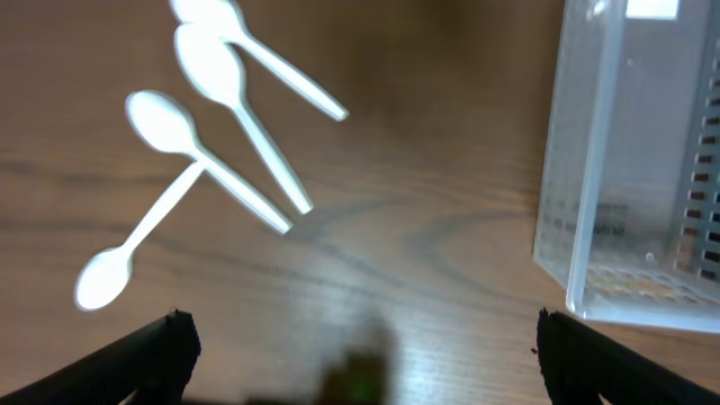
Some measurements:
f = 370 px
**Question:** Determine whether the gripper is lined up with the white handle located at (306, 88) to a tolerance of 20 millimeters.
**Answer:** No

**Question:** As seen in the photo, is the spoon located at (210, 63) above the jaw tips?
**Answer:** Yes

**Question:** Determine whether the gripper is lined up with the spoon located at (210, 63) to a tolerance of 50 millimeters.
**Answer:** No

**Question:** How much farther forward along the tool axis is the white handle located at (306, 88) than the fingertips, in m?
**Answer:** Approx. 0.226 meters

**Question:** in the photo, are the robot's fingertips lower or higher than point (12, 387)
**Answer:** Higher

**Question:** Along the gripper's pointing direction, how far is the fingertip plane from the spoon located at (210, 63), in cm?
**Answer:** Approx. 23.1 centimeters

